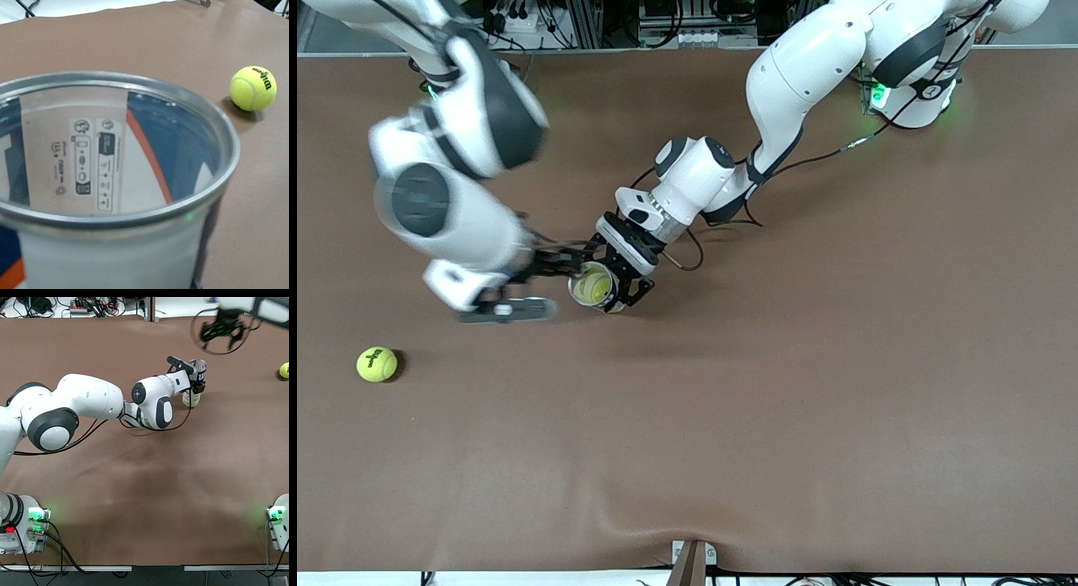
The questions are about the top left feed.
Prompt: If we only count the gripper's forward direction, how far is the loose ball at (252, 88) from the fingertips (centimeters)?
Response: 34.3 centimeters

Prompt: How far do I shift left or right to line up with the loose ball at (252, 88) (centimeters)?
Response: Right 20.9 centimeters

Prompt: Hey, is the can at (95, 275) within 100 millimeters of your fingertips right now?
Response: Yes

